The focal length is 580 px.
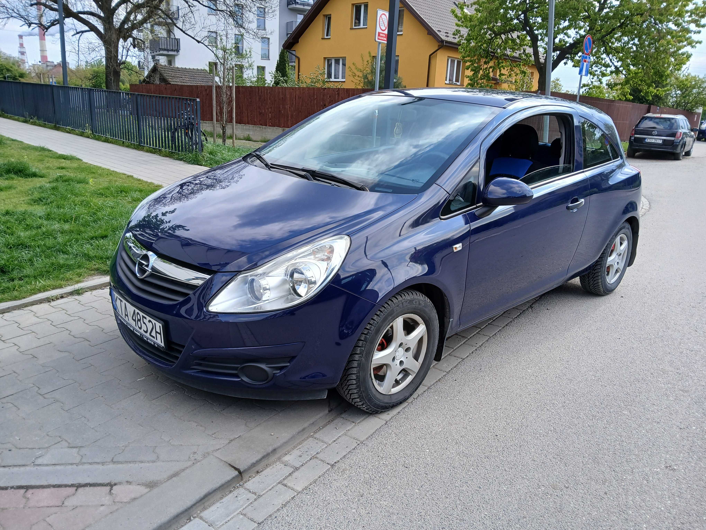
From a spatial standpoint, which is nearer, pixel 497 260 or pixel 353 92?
pixel 497 260

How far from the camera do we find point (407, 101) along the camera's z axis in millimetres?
4230

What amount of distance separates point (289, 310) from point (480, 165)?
5.17 feet

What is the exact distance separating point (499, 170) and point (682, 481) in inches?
92.2

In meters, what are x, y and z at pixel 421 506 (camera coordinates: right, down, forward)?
(0.30, 1.06, 2.57)

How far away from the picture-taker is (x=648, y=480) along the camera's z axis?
2814mm

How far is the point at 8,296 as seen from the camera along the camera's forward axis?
4375 millimetres

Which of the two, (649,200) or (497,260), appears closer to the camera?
(497,260)

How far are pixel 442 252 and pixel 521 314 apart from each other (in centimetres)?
199

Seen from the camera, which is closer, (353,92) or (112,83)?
(353,92)

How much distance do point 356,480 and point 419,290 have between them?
1.09 metres

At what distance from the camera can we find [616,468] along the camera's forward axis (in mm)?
2900

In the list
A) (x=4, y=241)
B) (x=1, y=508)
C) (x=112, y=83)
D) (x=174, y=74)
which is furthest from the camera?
(x=174, y=74)

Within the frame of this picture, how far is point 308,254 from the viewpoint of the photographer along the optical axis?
2.84m

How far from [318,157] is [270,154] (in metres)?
0.44

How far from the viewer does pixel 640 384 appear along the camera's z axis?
12.5ft

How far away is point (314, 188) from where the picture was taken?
3396 millimetres

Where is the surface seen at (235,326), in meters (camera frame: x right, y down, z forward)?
(-0.55, 0.29, 2.72)

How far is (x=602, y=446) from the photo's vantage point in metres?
3.08

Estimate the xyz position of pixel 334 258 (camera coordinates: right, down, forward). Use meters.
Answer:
(-0.09, -0.03, 2.85)

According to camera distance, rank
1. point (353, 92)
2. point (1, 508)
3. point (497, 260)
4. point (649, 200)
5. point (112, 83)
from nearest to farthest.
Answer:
point (1, 508), point (497, 260), point (649, 200), point (353, 92), point (112, 83)

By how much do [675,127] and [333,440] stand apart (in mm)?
22782

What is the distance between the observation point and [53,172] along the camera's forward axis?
9406mm
